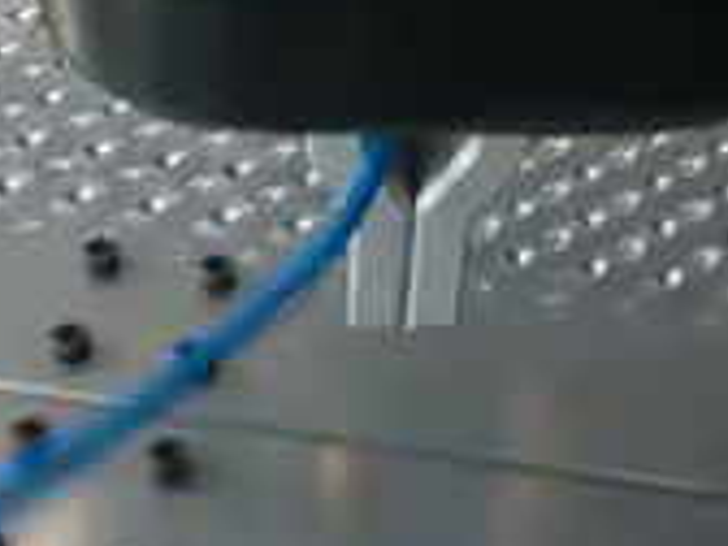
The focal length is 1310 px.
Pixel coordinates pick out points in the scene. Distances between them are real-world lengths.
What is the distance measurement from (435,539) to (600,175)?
5.49 inches

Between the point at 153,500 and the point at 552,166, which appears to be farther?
the point at 552,166

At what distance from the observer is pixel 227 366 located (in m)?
0.315

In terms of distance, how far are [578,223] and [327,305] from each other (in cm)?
8.0

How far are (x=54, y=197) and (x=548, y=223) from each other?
0.444 ft

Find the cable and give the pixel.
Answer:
(93, 426)

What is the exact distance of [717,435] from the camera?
0.316 metres

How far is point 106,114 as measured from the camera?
379mm

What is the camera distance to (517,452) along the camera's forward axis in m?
0.306

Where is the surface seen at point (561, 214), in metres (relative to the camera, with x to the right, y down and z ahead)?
(0.055, -0.016, 0.368)

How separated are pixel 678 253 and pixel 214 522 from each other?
0.503ft

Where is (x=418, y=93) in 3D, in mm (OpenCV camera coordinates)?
(4, -12, 88)

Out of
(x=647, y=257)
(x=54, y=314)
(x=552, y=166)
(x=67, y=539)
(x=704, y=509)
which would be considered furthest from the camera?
(x=552, y=166)

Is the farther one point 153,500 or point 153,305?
point 153,305

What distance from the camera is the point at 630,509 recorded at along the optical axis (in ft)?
0.977

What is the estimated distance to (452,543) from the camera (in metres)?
0.286

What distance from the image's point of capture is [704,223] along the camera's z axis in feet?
1.222

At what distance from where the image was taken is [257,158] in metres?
0.372
